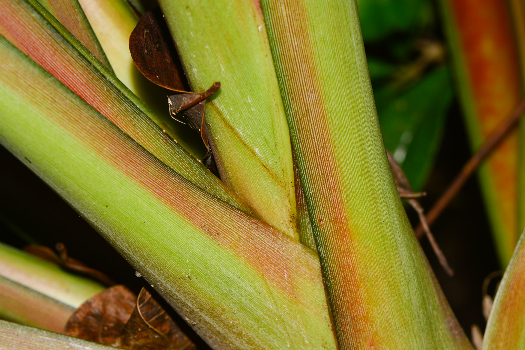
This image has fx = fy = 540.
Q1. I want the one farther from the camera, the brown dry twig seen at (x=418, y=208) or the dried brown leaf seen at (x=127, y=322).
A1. the brown dry twig

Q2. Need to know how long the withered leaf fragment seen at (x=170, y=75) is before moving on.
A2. around 6.0 centimeters

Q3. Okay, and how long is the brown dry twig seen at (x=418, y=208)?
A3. around 6.5 centimeters

